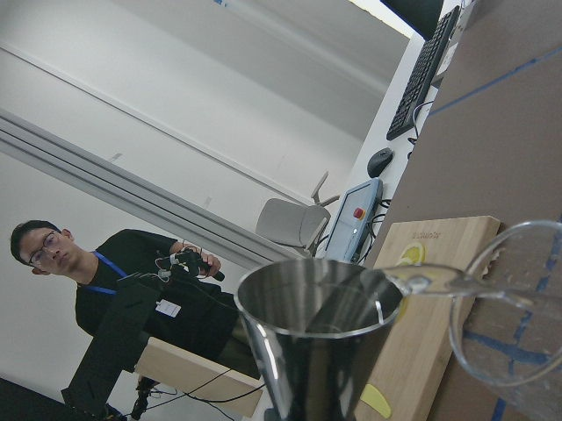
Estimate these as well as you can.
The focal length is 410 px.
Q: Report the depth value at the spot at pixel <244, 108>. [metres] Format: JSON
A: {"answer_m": 2.71}
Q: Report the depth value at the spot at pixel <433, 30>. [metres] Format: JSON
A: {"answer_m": 0.93}
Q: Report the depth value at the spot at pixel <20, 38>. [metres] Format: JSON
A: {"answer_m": 2.43}
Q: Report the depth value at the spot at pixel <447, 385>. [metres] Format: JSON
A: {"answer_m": 0.43}
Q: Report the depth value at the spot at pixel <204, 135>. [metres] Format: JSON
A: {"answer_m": 2.64}
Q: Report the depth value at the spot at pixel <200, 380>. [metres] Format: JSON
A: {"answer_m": 1.27}
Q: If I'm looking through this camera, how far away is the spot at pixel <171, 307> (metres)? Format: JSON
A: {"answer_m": 1.69}
